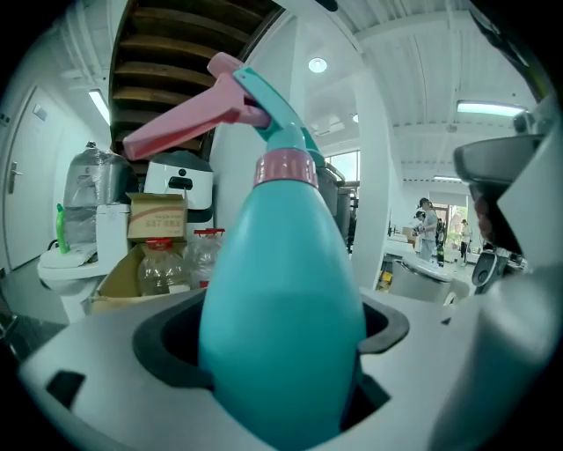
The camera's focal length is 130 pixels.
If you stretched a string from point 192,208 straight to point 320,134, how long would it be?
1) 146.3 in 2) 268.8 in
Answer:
2
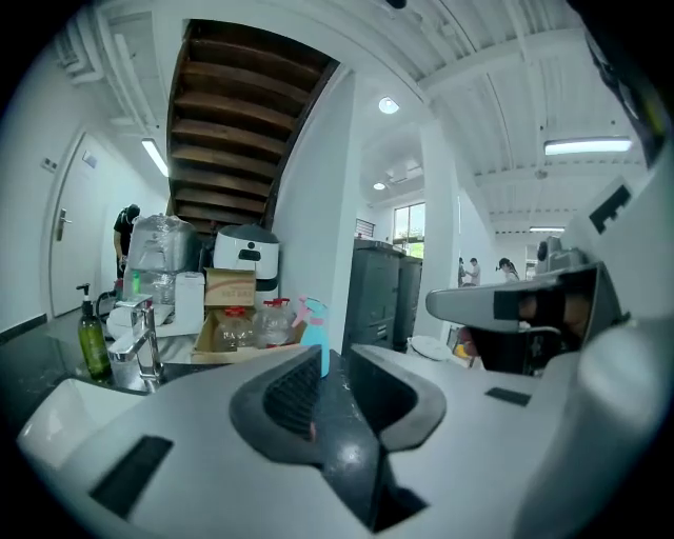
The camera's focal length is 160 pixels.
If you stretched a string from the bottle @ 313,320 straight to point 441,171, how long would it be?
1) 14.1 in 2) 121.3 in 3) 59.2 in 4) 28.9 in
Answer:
3
